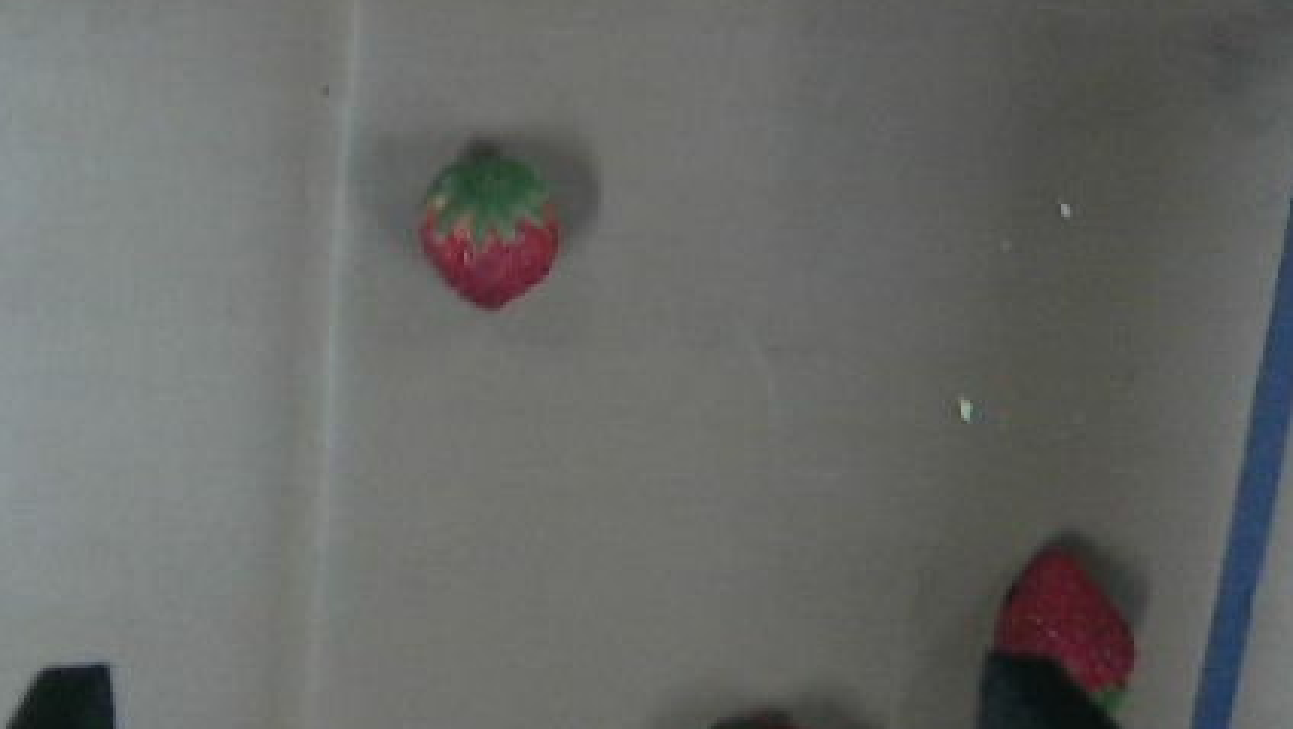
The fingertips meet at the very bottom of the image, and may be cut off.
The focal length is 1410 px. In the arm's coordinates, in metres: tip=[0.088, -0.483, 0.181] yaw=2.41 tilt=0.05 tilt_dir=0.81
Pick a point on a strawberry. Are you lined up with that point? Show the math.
Strawberry: at (492, 233)
Going straight down, the gripper lands at: (487, 314)
Error right in the image ≈ 0.001 m
Error up in the image ≈ 0.025 m
Image right, in the arm's axes = (cos(yaw), sin(yaw)) = (cos(2.41), sin(2.41)) = (-0.744, 0.668)
Image up, in the arm's axes = (-sin(yaw), cos(yaw)) = (-0.668, -0.744)
Move = error right × image right + error up × image up = 0.001 × (-0.744, 0.668) + 0.025 × (-0.668, -0.744) = (-0.017, -0.018) m
New position = tip + move = (0.088, -0.483) + (-0.017, -0.018) = (0.071, -0.501) m
Length of the move = √((-0.017)² + (-0.018)²) = 0.025 m
Lined up (within 0.02 m)? 0.025 ≥ 0.02, so no
